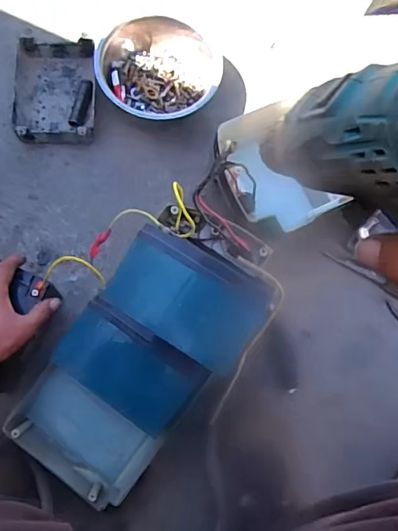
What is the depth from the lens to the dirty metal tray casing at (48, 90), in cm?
70.7
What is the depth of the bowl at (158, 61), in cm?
69.6
